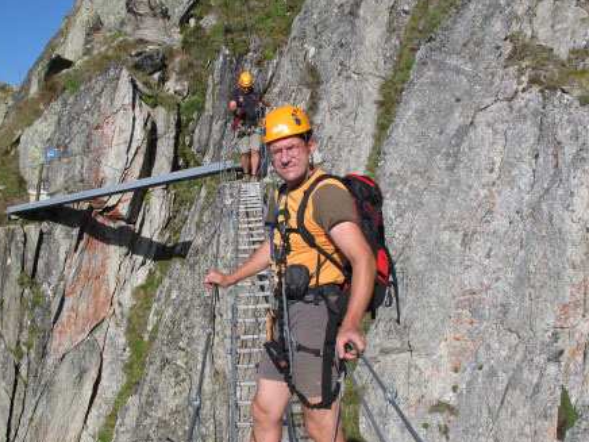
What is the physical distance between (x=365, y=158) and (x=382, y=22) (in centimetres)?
442

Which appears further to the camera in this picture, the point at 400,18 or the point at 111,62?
the point at 111,62

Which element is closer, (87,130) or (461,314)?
(461,314)

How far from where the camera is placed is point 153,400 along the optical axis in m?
13.2

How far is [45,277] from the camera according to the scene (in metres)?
15.9

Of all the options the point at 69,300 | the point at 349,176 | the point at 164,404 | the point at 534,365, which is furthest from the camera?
the point at 69,300

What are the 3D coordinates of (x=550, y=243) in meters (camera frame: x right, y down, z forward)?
(4.84, 0.46, 10.28)

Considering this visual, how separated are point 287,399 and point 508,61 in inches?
385

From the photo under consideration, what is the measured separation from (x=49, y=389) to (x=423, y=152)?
13164mm

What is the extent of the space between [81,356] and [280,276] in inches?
533

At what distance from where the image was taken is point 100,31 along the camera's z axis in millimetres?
19731

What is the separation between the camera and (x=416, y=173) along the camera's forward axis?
1200 cm

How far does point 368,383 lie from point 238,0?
16323 mm

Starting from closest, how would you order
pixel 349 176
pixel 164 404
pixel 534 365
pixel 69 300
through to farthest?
pixel 349 176 → pixel 534 365 → pixel 164 404 → pixel 69 300

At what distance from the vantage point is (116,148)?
16.8m

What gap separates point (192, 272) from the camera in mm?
14526

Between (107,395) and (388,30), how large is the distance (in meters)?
14.3

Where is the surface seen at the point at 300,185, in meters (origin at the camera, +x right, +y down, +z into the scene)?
(0.05, -0.34, 5.04)

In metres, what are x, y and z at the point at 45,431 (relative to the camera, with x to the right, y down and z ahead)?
(-7.86, 6.65, 15.10)

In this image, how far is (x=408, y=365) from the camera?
10838mm

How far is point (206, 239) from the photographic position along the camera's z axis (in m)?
14.4

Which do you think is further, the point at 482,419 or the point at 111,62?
the point at 111,62

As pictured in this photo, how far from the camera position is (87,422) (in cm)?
1606
